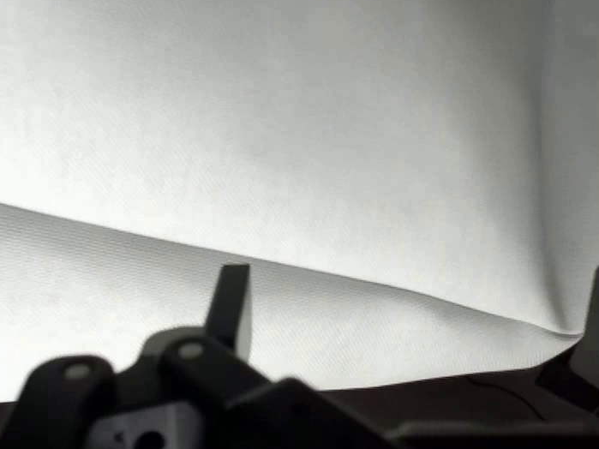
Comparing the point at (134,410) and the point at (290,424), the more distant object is the point at (134,410).
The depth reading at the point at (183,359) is 11.1 cm.
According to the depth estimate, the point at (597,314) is 15.6 cm from the camera.
